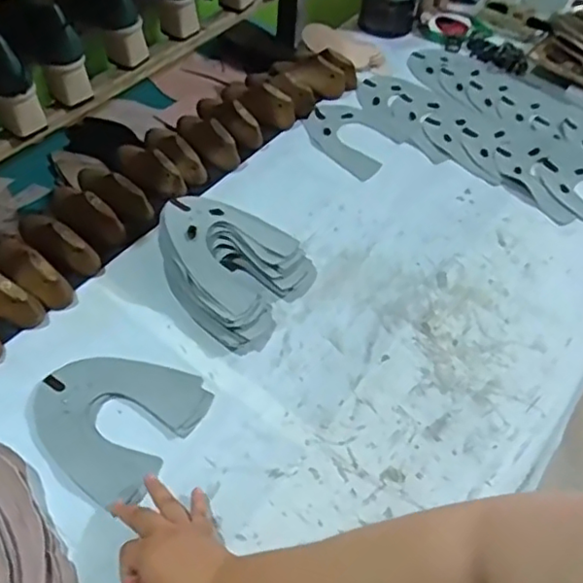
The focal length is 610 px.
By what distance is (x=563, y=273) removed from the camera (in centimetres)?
85.6

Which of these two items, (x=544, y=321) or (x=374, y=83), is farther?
(x=374, y=83)

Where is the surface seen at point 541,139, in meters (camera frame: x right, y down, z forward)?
(0.423, -0.257, 1.032)

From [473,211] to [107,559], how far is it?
0.675 metres

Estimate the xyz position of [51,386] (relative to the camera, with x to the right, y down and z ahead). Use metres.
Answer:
(-0.275, 0.108, 0.699)

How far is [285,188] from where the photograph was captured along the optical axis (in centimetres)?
92.9

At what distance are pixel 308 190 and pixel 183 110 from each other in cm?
41.0

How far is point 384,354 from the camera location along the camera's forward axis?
76.6 centimetres

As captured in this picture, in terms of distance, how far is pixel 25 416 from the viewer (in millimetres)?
676

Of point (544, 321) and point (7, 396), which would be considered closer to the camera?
point (7, 396)

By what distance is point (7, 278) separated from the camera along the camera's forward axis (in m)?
0.732

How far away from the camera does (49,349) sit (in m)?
0.728

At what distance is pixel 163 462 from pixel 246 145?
51.1 centimetres

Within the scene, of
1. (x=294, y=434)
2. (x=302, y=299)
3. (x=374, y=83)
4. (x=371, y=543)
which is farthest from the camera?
(x=374, y=83)

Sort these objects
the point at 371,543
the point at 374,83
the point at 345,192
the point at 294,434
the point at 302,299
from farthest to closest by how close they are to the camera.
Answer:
1. the point at 374,83
2. the point at 345,192
3. the point at 302,299
4. the point at 294,434
5. the point at 371,543

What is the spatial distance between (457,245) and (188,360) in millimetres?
417

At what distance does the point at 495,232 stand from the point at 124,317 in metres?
0.538

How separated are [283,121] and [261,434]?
53.5 cm

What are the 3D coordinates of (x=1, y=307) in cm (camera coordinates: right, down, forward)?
(-35.9, 2.0, 75.6)

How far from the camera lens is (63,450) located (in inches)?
26.05

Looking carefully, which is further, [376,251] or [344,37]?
[344,37]

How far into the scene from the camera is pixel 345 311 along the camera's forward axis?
0.810 m

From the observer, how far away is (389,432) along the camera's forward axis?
0.702 metres
